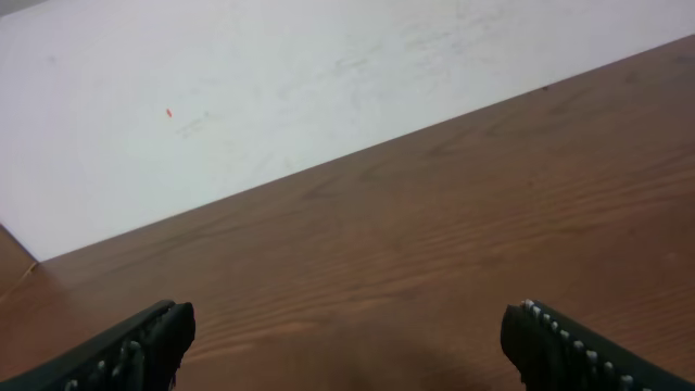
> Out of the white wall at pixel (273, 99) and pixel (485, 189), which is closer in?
Pixel (485, 189)
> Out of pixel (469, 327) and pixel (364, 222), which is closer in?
Pixel (469, 327)
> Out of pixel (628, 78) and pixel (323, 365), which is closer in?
Pixel (323, 365)
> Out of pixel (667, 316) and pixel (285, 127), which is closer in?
Pixel (667, 316)
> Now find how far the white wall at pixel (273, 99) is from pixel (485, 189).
35.5 centimeters
